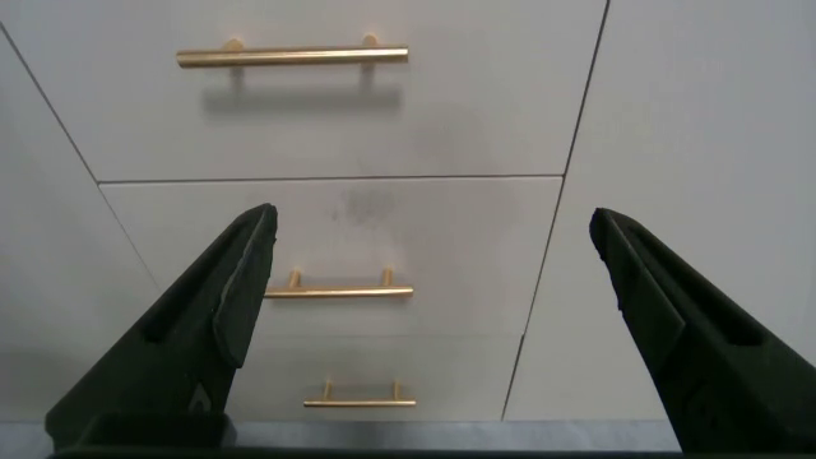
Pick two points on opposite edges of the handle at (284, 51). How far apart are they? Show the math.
Actual size: about 13.3 cm
Edge pixels: (176, 54), (407, 48)
Apparent size = sqrt((407 - 176)^2 + (54 - 48)^2) = 231 px
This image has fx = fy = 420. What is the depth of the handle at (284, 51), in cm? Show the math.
Depth = focal length * actual size / apparent size = 420 * 13.3 / 231 = 24.2 cm
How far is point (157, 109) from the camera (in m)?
0.28
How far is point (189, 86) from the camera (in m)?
0.27
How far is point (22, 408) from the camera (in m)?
0.60
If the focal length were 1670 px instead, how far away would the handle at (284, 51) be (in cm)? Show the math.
Depth = focal length * actual size / apparent size = 1670 * 13.3 / 231 = 96.2 cm
